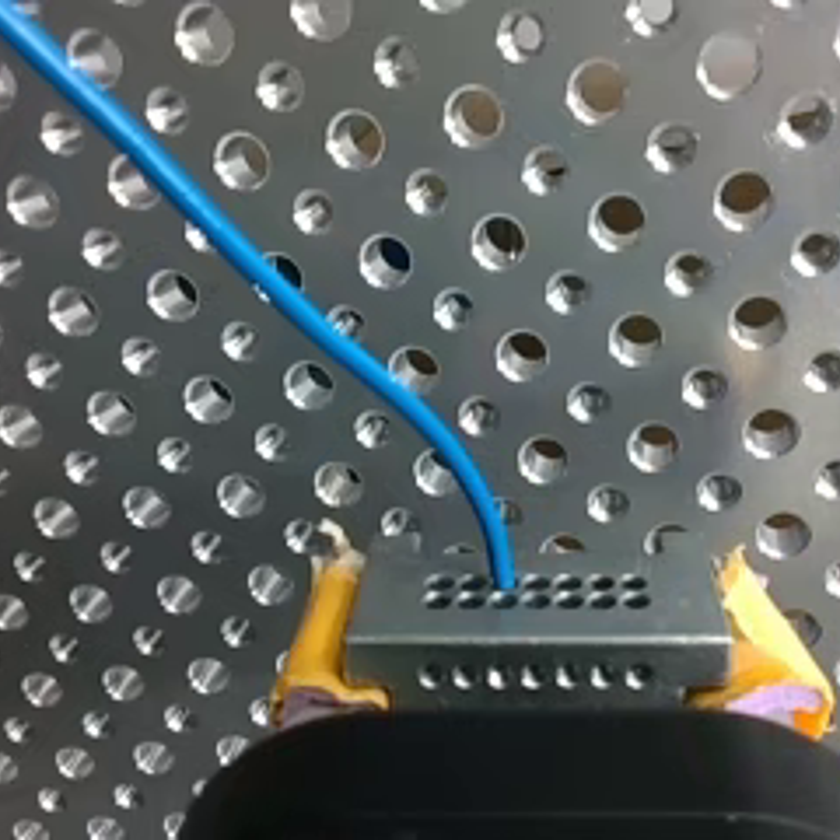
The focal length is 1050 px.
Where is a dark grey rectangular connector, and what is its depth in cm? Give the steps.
Position in the image: (610, 635)
Endpoints: (351, 623), (726, 623)
Span in pixels = 726 - 351 = 375 px
Physical span ≈ 4.1 cm
Distance from the camera = focal length · physical span / span in pixels = 1050 · 4.1 / 375 = 11.5 cm
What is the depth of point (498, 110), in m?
0.168
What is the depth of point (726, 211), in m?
0.171
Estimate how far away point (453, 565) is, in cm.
12.6
